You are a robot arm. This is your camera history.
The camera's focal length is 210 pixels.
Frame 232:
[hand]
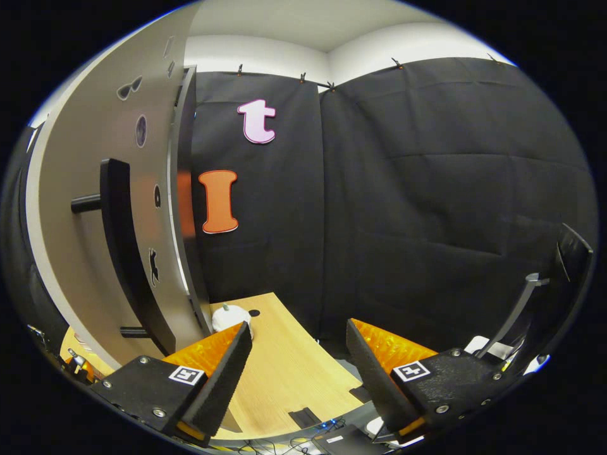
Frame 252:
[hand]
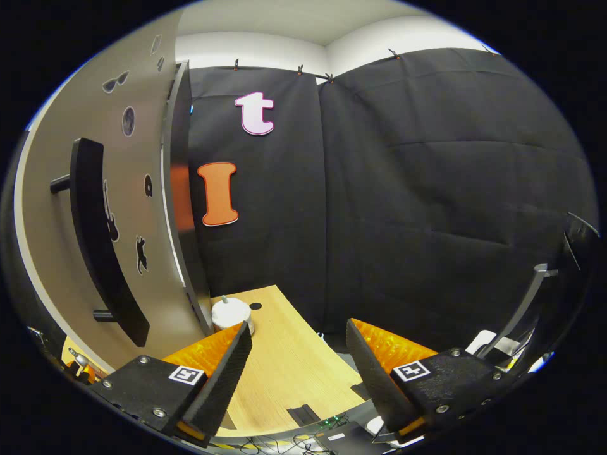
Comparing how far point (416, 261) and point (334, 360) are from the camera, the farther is point (416, 261).
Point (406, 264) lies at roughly 27.7 cm from the camera.
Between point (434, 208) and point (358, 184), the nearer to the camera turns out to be point (434, 208).
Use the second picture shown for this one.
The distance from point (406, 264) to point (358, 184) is 17.2 cm.
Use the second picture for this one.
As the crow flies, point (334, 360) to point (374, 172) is 30.6 cm.
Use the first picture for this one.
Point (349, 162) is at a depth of 34.6 cm.
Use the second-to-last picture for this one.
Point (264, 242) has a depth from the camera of 35.6 cm.
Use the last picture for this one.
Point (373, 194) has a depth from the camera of 31.3 cm.
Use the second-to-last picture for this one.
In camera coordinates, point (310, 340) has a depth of 22.1 cm.
